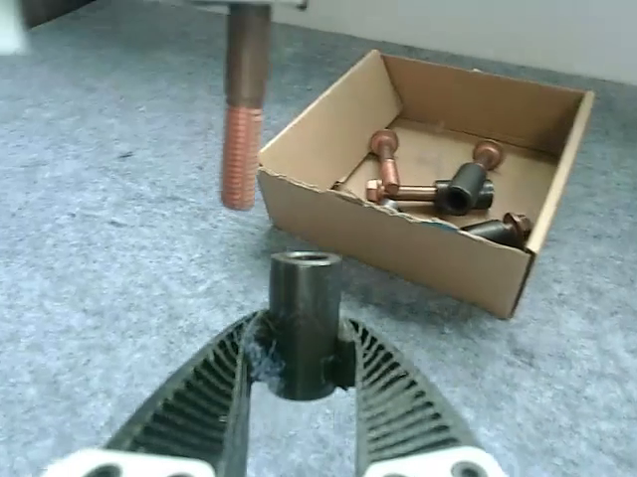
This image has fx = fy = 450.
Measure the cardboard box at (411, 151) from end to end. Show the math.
Real size: about 15.4 cm
Edges: (305, 110), (556, 208)
Size in pixels = sqrt((556 - 305)^2 + (208 - 110)^2) = 269 px
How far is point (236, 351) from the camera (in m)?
0.106
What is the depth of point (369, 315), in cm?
23.4
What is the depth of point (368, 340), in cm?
11.2
